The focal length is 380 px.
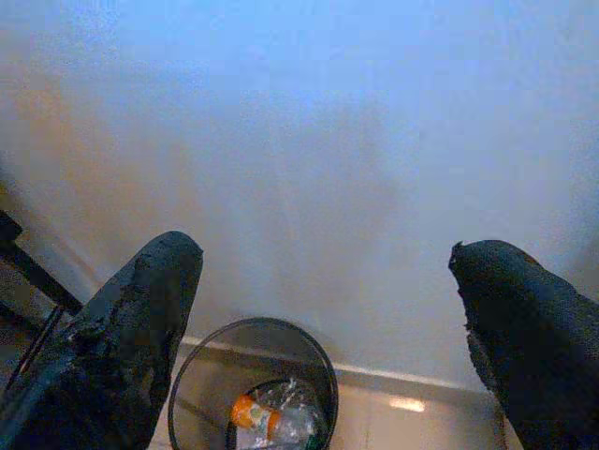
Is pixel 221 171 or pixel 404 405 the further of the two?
pixel 404 405

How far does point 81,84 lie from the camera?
355 millimetres

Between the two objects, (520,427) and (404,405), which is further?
(404,405)

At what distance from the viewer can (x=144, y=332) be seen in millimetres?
69

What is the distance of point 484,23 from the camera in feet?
0.806

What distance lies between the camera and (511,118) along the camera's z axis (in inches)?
11.47

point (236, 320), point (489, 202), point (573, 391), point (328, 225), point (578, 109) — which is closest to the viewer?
point (573, 391)

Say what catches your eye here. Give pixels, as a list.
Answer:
- bin (254, 383)

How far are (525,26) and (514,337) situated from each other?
246 mm

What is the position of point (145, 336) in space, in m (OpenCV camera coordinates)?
(-0.028, 0.020, 0.069)

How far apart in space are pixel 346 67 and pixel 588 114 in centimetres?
17.9

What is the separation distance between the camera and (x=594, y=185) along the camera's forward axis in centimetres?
32.1

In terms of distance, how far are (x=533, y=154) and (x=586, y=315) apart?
29.5 centimetres

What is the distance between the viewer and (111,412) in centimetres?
6.1

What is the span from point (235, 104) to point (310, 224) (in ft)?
0.534

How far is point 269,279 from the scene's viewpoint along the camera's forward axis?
55.3 cm

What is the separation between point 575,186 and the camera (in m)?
0.325

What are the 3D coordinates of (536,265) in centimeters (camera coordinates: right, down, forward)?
(5.0, 0.8, 7.9)
